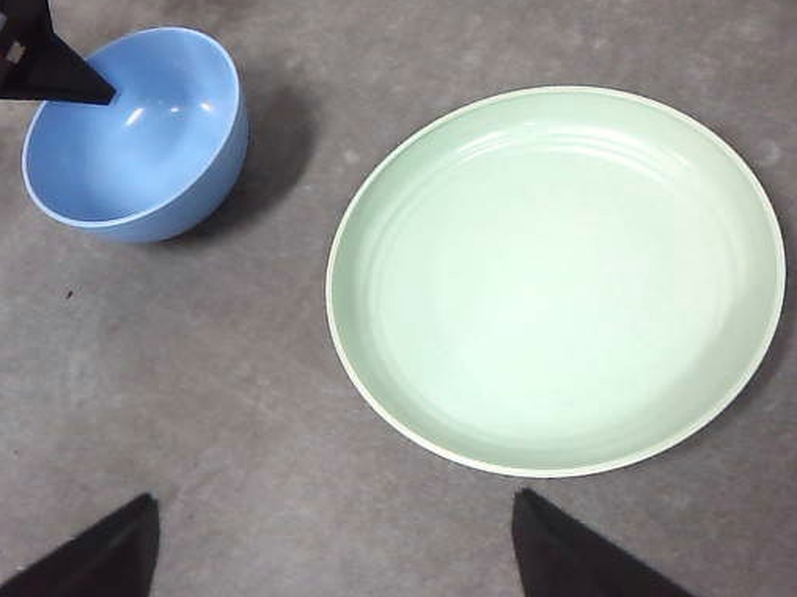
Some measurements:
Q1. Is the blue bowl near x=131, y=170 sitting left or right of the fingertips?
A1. left

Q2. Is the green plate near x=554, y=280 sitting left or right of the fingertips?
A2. right

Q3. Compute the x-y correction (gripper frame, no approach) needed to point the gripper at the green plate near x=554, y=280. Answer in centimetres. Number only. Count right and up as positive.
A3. [10.5, -2.3]

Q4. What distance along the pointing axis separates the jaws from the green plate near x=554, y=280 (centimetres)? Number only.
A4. 22.5

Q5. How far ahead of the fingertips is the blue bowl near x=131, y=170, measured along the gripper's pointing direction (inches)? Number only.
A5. 13.6

